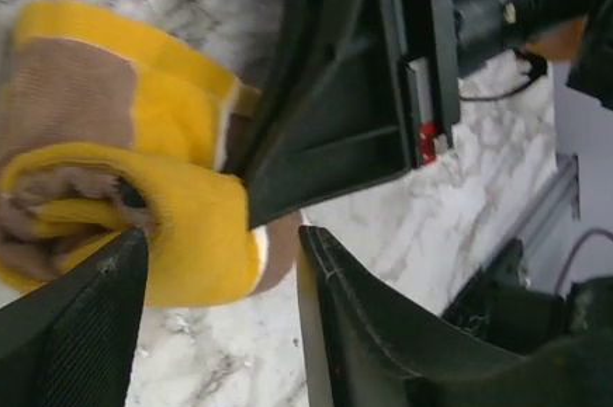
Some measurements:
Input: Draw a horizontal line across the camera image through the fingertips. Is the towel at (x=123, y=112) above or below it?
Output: above
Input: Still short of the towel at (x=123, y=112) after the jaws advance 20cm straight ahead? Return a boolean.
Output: false
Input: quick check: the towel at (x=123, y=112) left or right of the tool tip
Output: left
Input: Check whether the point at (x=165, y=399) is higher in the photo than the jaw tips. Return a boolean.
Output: false
